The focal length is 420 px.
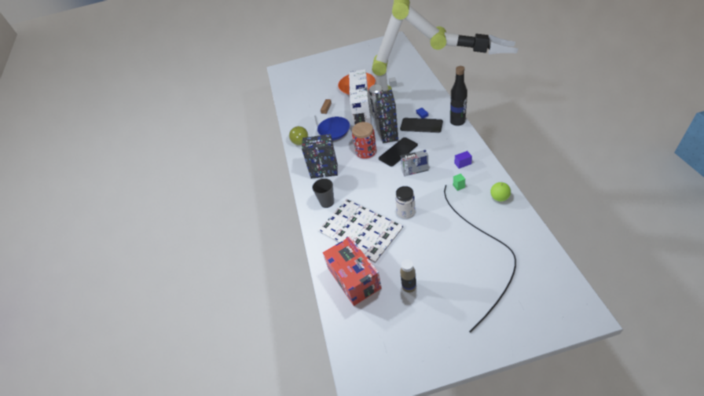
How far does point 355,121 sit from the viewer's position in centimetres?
159.1

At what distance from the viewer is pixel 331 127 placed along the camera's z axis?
1707 millimetres

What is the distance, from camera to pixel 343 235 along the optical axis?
1.33 metres

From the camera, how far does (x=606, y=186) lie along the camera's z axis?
209.8 cm

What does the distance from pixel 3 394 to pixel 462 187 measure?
2.12m

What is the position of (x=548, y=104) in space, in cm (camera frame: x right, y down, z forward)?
(119.2, -56.6, 256.7)

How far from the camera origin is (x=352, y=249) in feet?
3.93

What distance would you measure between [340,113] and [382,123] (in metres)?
0.30

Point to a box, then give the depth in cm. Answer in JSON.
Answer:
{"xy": [415, 163], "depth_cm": 143.8}

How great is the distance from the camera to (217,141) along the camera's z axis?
2.81 m

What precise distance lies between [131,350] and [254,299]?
0.58 metres

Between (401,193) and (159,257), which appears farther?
(159,257)

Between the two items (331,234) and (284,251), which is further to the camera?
(284,251)

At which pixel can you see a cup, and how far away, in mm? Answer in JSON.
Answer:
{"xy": [322, 187], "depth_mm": 1430}

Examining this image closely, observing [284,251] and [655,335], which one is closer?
[655,335]

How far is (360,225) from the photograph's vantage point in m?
1.35

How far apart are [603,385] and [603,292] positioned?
0.39m

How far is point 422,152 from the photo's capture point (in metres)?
1.44

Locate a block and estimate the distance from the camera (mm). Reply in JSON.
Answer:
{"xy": [463, 159], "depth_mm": 1437}

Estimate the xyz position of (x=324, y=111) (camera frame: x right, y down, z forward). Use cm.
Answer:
(-11.7, -36.2, 177.7)
